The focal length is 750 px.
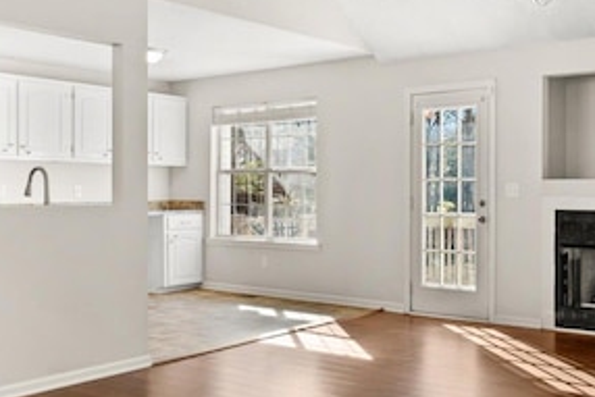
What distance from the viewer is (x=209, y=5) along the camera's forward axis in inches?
216

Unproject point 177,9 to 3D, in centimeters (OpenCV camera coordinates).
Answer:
(-81, -133, 546)

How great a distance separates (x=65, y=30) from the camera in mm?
4680

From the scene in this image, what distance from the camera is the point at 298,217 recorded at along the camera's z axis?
7.97 m

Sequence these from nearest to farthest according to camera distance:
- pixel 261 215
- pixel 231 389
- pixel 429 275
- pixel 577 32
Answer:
1. pixel 231 389
2. pixel 577 32
3. pixel 429 275
4. pixel 261 215

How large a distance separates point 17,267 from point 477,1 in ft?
12.2

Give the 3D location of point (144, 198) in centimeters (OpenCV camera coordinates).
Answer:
(-97, 0, 510)

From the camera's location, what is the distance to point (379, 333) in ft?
19.5

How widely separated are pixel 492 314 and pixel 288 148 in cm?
295

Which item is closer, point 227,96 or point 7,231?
point 7,231

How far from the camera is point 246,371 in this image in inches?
191

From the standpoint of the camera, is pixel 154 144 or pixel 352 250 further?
pixel 154 144

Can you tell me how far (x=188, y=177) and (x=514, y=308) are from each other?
4502mm

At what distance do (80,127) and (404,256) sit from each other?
138 inches

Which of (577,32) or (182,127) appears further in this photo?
(182,127)

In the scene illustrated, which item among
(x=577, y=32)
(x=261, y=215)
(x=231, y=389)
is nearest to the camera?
(x=231, y=389)

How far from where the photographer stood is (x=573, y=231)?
578 cm

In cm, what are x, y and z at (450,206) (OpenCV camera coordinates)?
(138, 7, 659)

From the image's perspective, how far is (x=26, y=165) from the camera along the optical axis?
25.6ft

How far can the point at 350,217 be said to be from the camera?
7.34m

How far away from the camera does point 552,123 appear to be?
6.02 metres

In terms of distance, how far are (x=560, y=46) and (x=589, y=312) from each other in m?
2.17

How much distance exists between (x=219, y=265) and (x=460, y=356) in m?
4.19
